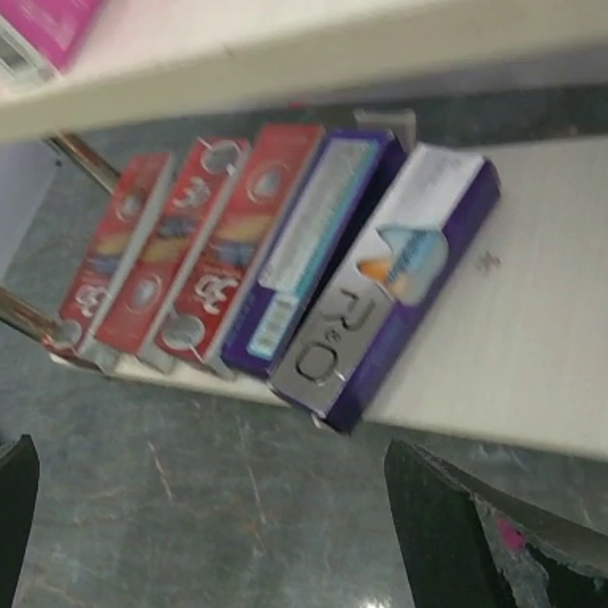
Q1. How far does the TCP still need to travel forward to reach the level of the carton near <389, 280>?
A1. 20.1 centimetres

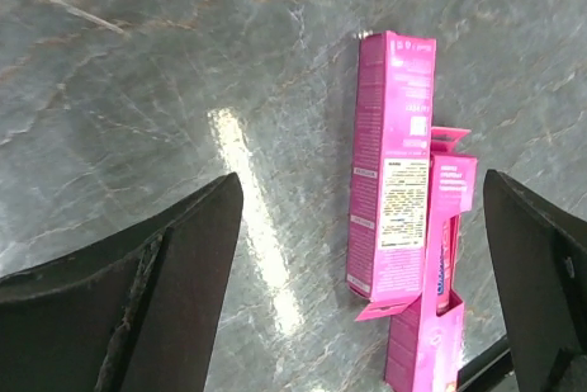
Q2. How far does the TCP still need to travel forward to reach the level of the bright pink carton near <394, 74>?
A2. 12.8 centimetres

